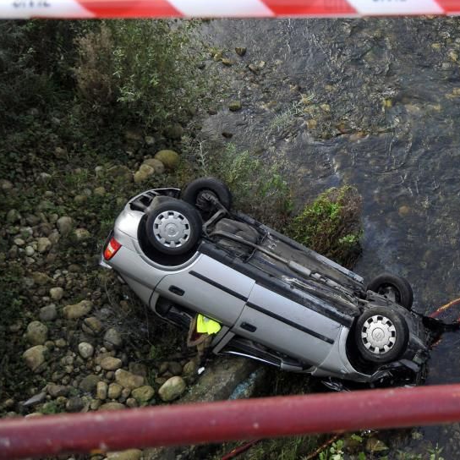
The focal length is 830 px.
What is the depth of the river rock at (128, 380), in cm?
591.0
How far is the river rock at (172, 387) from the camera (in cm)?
592.2
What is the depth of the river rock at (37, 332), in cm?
584.4
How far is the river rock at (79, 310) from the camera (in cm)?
610.9
